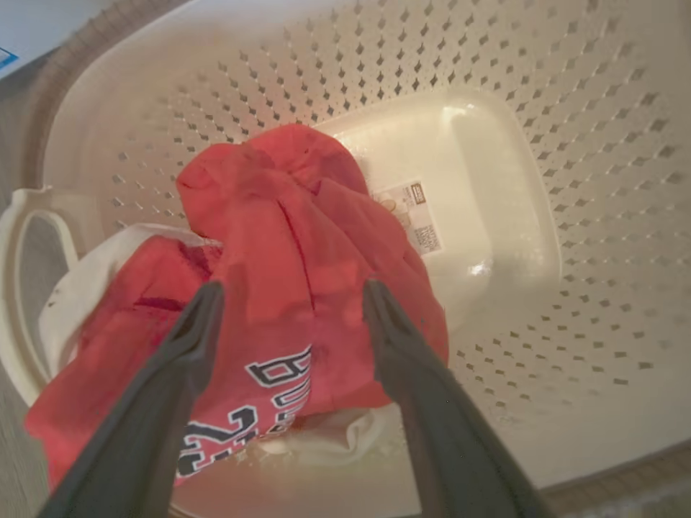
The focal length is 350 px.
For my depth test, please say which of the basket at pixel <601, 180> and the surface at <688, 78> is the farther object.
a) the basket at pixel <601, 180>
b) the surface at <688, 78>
a
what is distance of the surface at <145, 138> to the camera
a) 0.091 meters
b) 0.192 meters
b
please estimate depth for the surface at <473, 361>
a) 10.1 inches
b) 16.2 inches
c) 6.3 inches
a
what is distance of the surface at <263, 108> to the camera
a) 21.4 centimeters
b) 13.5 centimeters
a
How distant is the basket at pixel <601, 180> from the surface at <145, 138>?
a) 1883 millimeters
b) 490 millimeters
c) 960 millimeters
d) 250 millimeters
d
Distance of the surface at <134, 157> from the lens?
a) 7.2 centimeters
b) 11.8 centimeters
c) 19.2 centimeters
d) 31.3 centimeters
c
